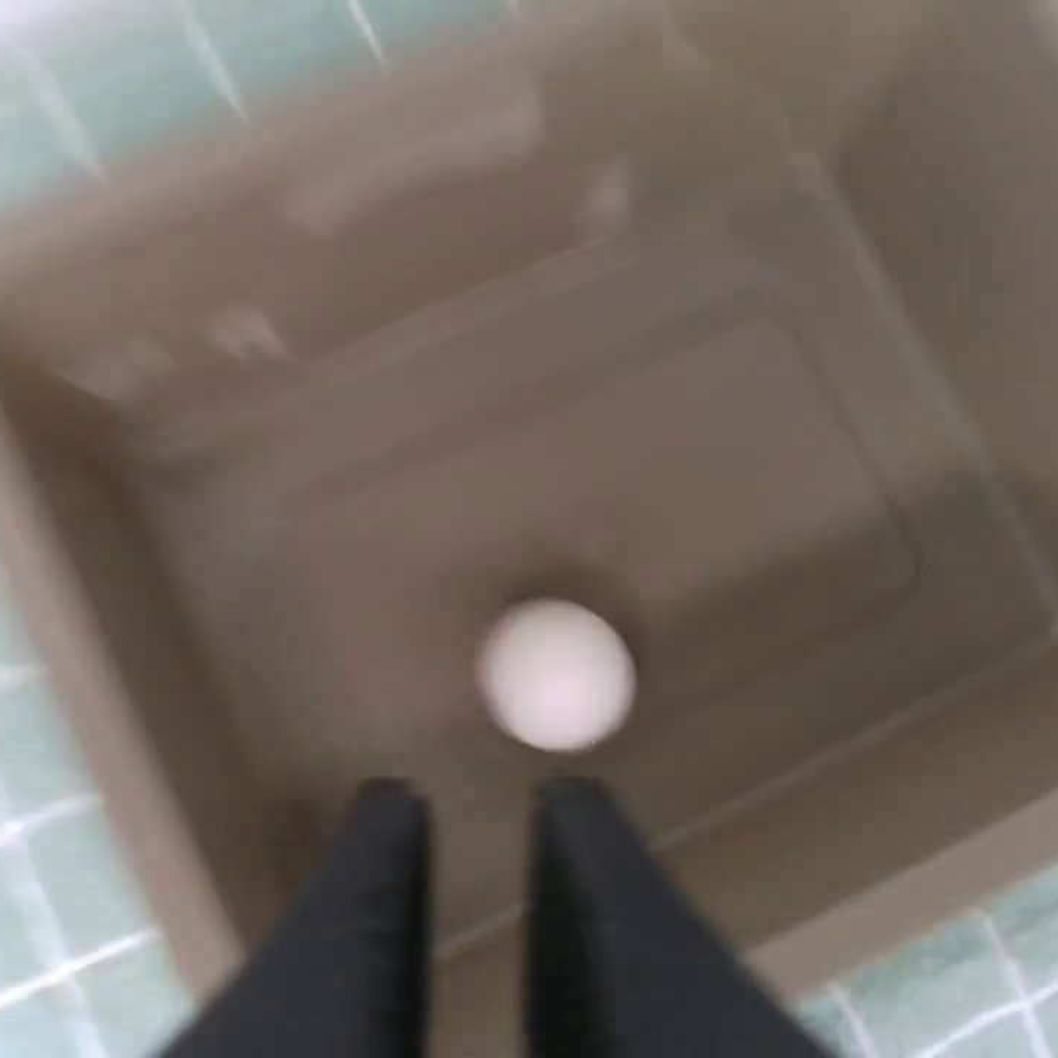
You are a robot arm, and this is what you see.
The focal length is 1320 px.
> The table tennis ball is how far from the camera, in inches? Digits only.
13.7
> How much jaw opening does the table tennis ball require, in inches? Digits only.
1.7
